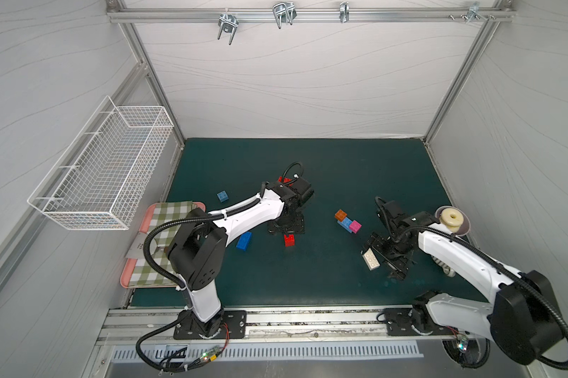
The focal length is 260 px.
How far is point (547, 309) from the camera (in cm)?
39.3
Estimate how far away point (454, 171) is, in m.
1.177
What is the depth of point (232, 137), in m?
1.298
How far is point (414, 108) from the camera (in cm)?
116.5
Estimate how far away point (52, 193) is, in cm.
56.9
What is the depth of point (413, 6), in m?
0.831
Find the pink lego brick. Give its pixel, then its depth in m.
(354, 226), 0.920 m
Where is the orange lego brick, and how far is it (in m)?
(340, 215), 0.943 m
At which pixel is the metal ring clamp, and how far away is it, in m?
(344, 14), 0.798 m
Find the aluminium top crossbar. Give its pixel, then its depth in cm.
(112, 14), 77.9 cm
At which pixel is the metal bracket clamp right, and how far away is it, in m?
(473, 11), 0.785 m
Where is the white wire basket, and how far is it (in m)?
(92, 185), 0.678 m
